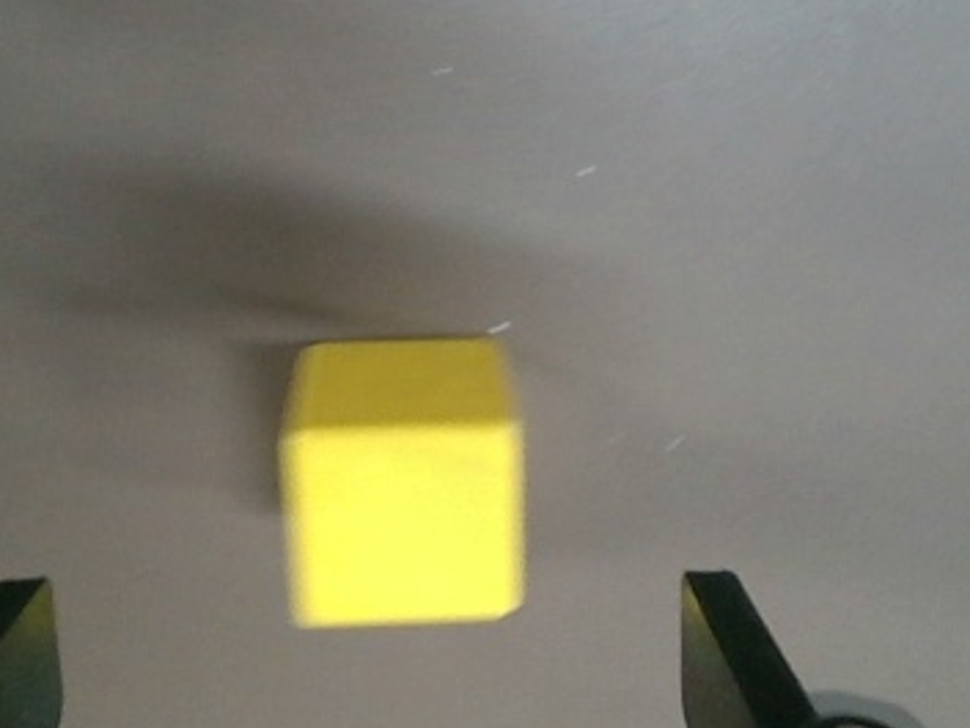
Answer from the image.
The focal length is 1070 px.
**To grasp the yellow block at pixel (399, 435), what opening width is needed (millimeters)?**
Close to 53 mm.

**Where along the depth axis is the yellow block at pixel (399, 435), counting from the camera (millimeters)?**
About 234 mm.

